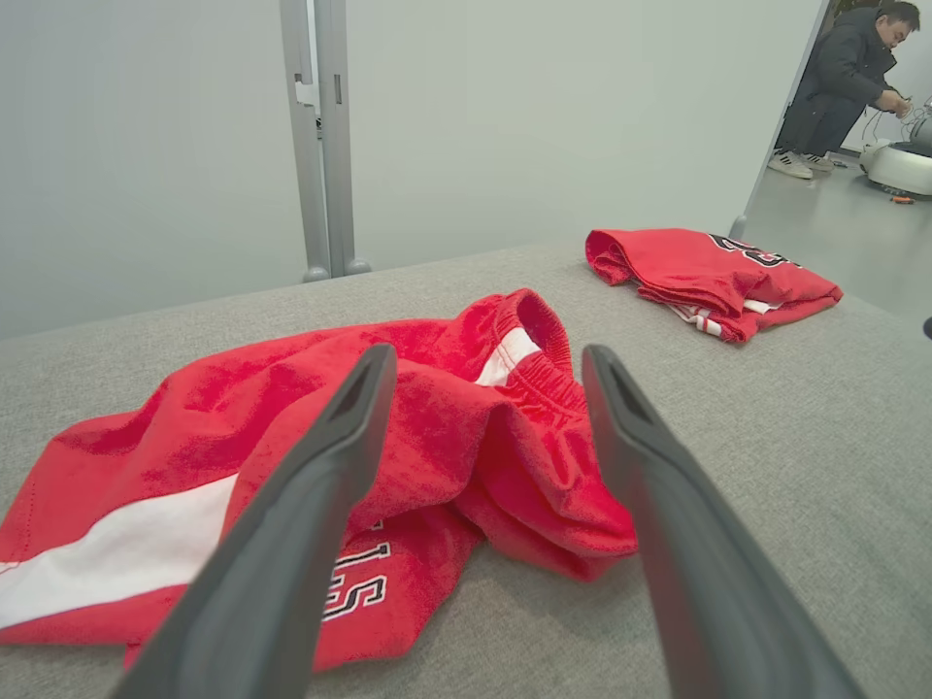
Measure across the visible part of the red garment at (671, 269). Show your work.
Actual size ≈ 21.0 cm
Edges: (587, 241), (806, 316)
Apparent size = √((806 − 587)² + (316 − 241)²) = 231 px
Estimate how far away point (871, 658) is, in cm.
19.6
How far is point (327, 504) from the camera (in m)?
0.073
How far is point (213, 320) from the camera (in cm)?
34.5
